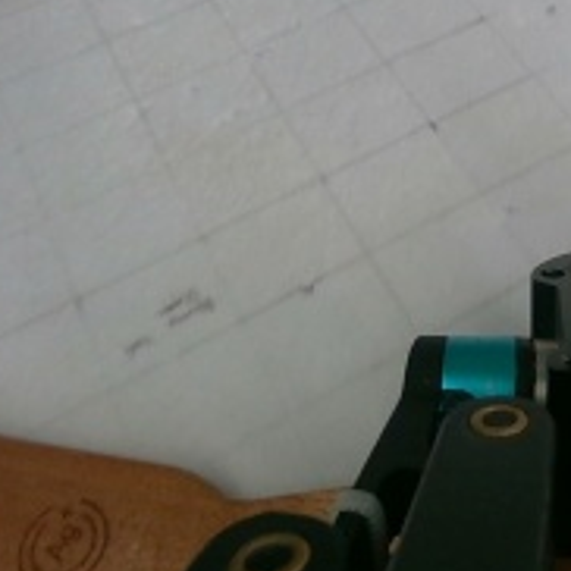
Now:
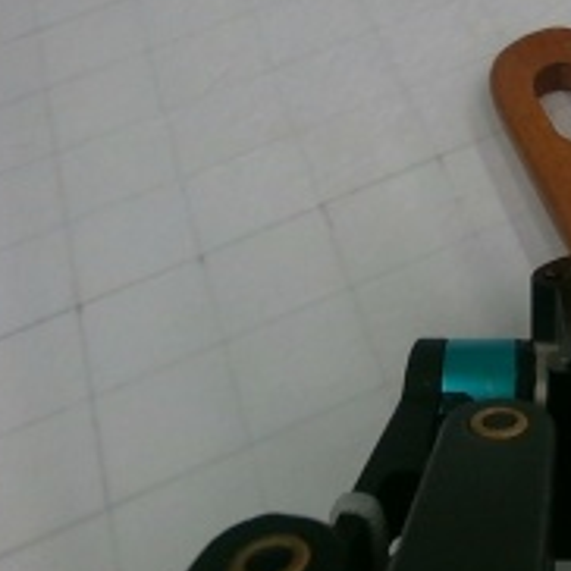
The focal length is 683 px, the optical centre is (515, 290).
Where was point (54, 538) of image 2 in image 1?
out of view
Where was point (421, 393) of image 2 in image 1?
on the gripper
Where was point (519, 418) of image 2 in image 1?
on the gripper
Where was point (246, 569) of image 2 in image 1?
on the gripper
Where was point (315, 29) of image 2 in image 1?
out of view
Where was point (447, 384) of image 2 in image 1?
on the gripper
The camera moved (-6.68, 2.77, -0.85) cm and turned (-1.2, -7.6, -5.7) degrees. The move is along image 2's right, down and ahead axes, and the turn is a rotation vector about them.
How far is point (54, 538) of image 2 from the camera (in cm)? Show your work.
Match in image 1: out of view, so can't triangulate
Depth by eye ~ 10.8 cm
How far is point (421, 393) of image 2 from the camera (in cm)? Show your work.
Match in image 1: it moves with the camera, so can't triangulate
Depth by eye ~ 8.3 cm
